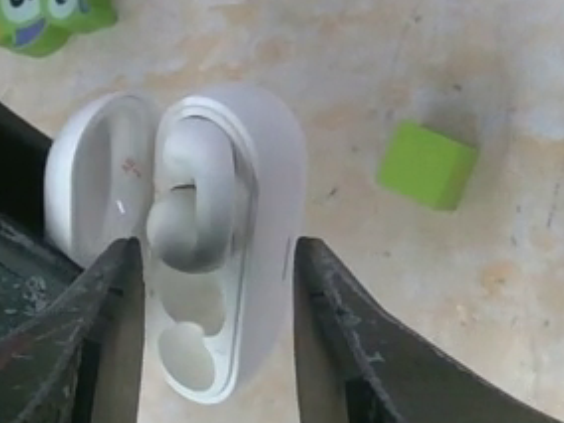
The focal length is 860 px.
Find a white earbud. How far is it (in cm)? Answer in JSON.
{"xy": [191, 215], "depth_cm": 15.6}
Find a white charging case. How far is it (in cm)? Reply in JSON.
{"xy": [215, 310], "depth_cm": 16.2}
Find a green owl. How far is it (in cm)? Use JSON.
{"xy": [58, 6], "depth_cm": 40.6}
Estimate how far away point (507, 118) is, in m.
0.316
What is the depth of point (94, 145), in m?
0.150
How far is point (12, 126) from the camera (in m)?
0.169
